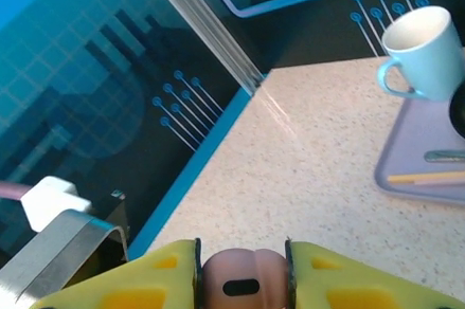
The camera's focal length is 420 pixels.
The breadth of the pale blue mug is about 9.2 centimetres.
Measured from the camera, the pale blue mug is 48.5 centimetres away.
The grey tray sits 53.2 centimetres from the camera.
